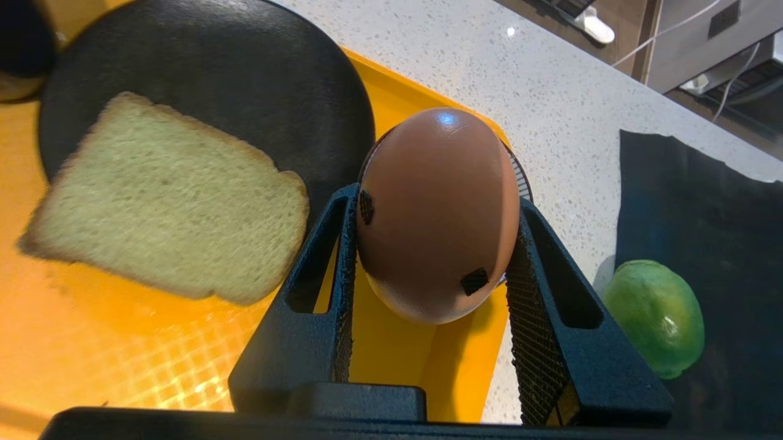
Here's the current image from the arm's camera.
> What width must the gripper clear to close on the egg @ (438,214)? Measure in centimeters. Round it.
4
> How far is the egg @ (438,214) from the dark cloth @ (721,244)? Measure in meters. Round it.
0.43
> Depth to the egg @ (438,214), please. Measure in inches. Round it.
3
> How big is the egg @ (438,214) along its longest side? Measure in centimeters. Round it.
6
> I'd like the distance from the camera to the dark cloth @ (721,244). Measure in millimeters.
383
